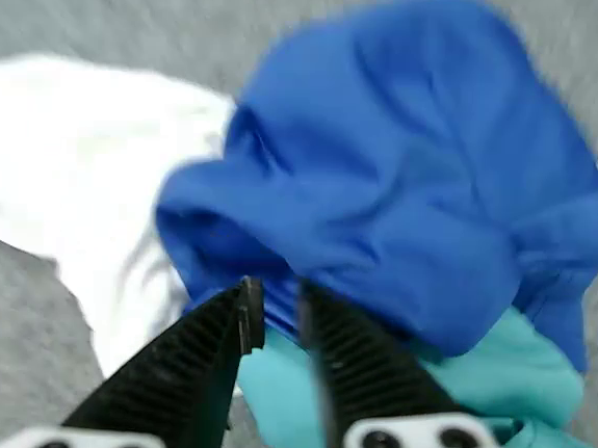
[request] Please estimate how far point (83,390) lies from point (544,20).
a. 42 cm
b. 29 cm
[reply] b
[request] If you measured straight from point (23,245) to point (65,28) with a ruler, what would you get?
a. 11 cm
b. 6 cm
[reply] a
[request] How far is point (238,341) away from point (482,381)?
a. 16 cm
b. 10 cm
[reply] b
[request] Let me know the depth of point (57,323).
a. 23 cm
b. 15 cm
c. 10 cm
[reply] a
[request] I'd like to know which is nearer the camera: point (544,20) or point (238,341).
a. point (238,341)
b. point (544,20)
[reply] a
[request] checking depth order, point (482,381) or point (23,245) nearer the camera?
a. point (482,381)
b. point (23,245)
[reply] a
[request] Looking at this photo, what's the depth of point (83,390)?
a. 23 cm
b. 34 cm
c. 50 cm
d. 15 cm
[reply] a
